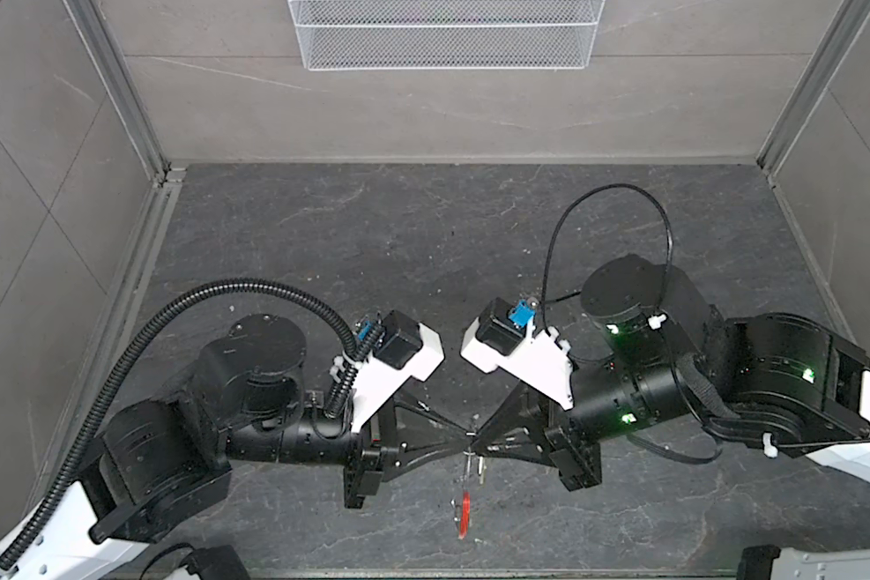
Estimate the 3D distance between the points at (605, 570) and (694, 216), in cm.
62.1
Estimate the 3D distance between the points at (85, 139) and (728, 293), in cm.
107.2
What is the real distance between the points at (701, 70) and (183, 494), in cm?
102.0
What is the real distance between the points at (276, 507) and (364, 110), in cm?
67.3
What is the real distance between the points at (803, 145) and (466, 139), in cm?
62.9
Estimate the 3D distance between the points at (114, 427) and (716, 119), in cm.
111.3
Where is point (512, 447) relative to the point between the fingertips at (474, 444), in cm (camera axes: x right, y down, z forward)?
3.1, -0.3, -1.5
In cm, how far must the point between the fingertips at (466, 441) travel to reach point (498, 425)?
4.2
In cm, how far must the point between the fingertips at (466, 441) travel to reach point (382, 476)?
7.6
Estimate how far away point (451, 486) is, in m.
0.856
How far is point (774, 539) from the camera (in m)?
0.816
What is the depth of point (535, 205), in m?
1.173
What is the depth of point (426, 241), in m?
1.115
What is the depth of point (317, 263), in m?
1.090
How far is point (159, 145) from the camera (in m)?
1.232
